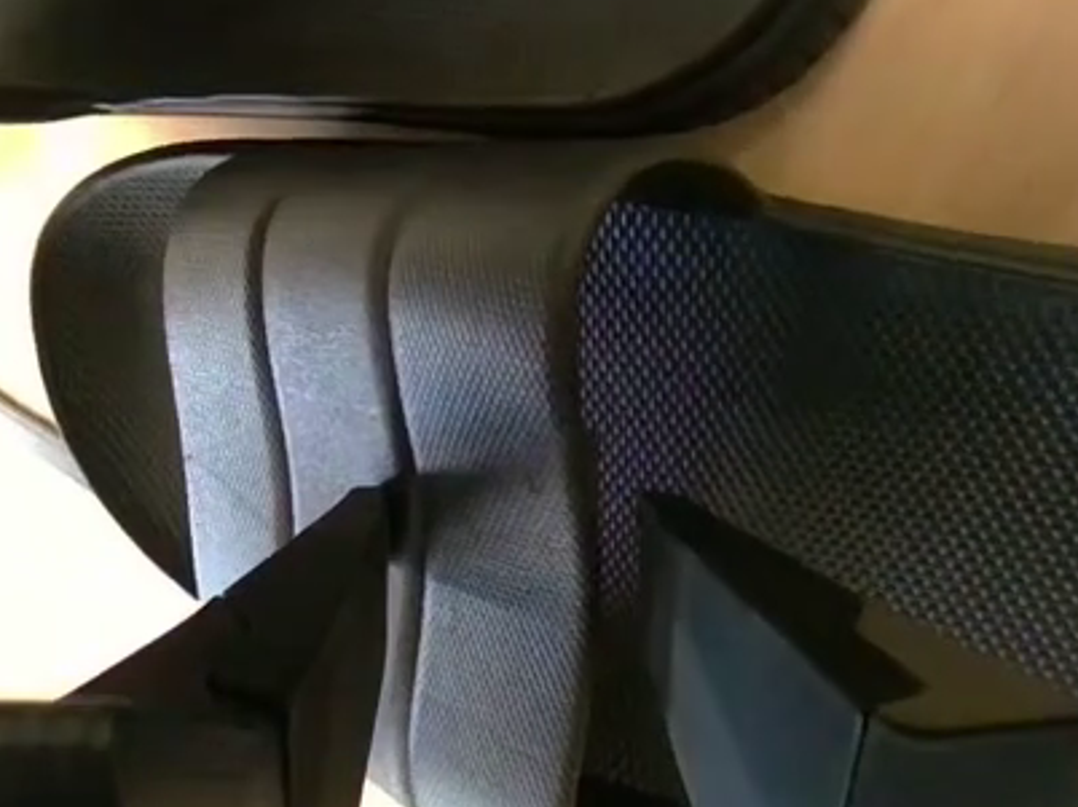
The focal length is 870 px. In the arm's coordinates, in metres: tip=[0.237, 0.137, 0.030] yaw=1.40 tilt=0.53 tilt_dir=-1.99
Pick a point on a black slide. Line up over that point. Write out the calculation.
Black slide: at (387, 430)
Where the gripper would land: (529, 536)
Error right in the image: about -0.020 m
Error up in the image: about 0.012 m
Image right, in the arm's axes = (cos(yaw), sin(yaw)) = (cos(1.40), sin(1.40)) = (0.170, 0.985)
Image up, in the arm's axes = (-sin(yaw), cos(yaw)) = (-0.985, 0.170)
Move = error right * image right + error up * image up = -0.020 * (0.170, 0.985) + 0.012 * (-0.985, 0.170) = (-0.015, -0.018) m
Target = tip + move = (0.237, 0.137) + (-0.015, -0.018) = (0.222, 0.119) m
Length of the move = sqrt((-0.015)^2 + (-0.018)^2) = 0.023 m
Lined up before the move (within 0.02 m)? 0.023 >= 0.02, so no
